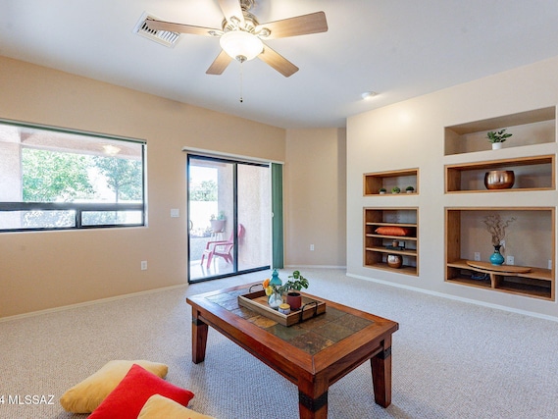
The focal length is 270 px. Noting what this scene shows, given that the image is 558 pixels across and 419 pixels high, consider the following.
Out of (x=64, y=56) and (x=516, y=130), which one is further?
(x=516, y=130)

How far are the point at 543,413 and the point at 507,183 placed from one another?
249cm

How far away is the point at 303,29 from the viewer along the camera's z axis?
6.11 feet

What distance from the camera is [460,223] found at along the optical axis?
12.4 feet

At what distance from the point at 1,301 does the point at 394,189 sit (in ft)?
16.2

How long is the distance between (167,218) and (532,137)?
4848mm

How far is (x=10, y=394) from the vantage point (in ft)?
5.55

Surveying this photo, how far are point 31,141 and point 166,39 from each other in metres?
1.94

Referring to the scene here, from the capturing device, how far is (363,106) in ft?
13.3

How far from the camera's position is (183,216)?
4020mm

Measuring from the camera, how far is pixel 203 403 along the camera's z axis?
161 centimetres

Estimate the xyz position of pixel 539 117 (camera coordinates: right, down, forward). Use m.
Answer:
(3.03, -1.07, 3.08)

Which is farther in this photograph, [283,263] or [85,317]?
[283,263]

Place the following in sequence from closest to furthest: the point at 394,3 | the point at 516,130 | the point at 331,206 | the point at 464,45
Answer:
1. the point at 394,3
2. the point at 464,45
3. the point at 516,130
4. the point at 331,206

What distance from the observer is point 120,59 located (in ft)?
9.17

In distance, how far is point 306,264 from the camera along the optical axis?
534cm

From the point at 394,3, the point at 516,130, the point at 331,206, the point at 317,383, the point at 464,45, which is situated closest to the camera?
the point at 317,383

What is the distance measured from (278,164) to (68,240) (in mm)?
3425

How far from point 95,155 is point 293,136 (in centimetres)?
333

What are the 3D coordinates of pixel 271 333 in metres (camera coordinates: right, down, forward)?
(-0.04, 0.69, 1.51)

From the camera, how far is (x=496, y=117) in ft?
10.1

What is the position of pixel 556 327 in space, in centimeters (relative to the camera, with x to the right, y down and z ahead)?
(270, 115, 258)
